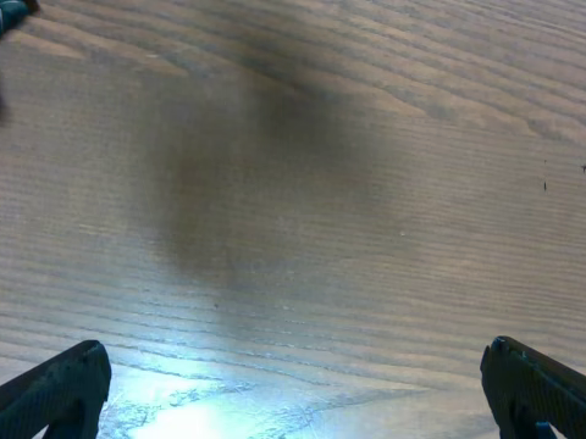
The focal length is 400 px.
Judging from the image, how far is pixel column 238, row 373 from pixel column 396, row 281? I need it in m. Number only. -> 0.112
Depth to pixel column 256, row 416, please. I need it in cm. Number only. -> 23.0
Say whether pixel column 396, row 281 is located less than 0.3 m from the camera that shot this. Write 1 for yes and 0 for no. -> 1
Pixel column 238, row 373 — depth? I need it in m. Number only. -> 0.231
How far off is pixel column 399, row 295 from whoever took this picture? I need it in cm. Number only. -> 25.3
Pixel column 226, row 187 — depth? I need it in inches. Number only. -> 9.5
